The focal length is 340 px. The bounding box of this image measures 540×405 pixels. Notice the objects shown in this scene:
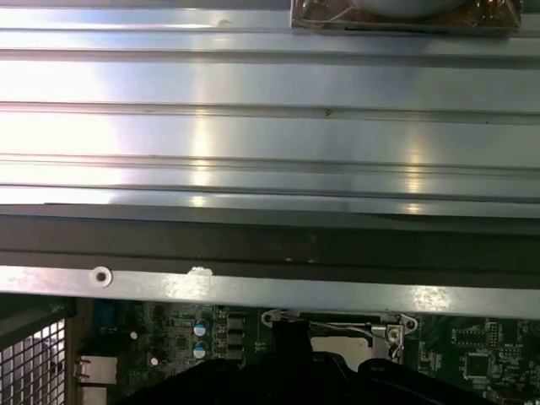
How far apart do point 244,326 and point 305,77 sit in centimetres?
18.2

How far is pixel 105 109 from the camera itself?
25.1 centimetres

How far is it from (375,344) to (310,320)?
0.04m

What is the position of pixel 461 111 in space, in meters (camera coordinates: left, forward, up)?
(-0.142, 0.242, 0.069)

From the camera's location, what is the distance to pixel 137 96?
24.9 cm

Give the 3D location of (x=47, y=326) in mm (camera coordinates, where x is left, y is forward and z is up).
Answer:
(119, 179, -65)

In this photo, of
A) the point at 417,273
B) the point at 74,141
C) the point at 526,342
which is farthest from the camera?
the point at 74,141

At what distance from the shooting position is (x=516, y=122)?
241 millimetres

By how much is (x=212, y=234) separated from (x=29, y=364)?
159mm

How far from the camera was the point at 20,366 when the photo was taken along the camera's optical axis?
0.528 feet

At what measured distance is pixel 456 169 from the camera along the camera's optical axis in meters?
0.25

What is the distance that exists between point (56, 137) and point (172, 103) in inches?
3.74

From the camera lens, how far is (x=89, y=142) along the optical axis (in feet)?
0.83

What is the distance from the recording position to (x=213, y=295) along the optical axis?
75 millimetres

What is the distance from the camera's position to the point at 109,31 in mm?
249

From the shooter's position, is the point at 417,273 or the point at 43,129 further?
the point at 43,129

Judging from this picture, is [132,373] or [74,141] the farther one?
[74,141]

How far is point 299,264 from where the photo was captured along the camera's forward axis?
0.241 feet

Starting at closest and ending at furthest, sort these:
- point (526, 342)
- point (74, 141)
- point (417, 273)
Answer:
point (417, 273)
point (526, 342)
point (74, 141)

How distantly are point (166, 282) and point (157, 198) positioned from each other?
19.2cm

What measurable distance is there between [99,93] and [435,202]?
0.27 meters

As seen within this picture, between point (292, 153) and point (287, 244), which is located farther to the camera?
point (292, 153)

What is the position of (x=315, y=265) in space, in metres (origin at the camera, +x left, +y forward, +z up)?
(-0.010, 0.073, -0.013)
